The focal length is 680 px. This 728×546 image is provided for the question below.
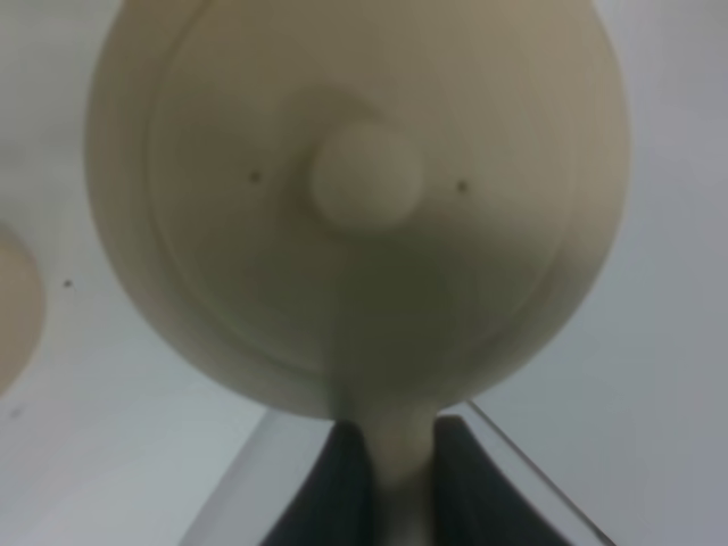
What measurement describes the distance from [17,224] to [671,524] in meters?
0.445

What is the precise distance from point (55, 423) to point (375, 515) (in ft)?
0.613

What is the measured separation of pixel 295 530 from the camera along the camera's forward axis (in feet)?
0.272

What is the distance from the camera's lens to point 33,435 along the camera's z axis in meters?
0.247

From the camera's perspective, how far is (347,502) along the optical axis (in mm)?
90

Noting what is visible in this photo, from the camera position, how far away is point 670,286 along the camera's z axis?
40.7cm

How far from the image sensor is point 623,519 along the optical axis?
46.1cm

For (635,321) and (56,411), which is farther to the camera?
(635,321)

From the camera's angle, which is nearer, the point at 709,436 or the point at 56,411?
the point at 56,411

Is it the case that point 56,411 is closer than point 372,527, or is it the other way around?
point 372,527

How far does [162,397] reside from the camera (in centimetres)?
29.5

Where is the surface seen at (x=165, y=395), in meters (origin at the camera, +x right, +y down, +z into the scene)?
(-0.084, 0.050, 0.295)

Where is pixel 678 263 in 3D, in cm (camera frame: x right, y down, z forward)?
(18.4, -0.8, 40.2)

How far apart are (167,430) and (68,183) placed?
17.1 cm

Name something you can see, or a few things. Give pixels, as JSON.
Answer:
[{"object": "brown teapot", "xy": [353, 204]}]

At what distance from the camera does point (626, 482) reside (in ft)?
1.494

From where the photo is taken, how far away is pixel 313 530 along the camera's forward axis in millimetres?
83

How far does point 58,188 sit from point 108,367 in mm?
92
